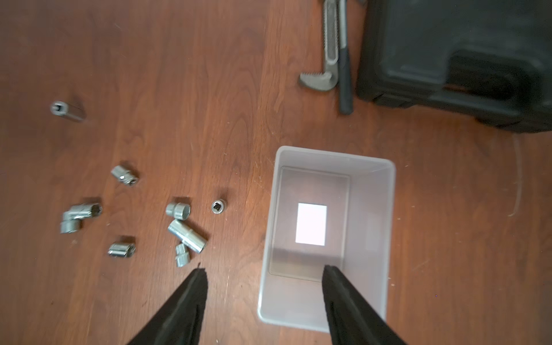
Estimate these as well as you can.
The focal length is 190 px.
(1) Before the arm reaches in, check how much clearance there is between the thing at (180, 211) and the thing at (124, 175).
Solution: Approximately 57 mm
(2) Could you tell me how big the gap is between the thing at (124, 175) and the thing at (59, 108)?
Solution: Approximately 97 mm
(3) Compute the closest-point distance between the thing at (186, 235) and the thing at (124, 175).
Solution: Approximately 75 mm
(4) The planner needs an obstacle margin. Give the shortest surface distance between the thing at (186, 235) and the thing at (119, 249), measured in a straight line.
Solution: Approximately 56 mm
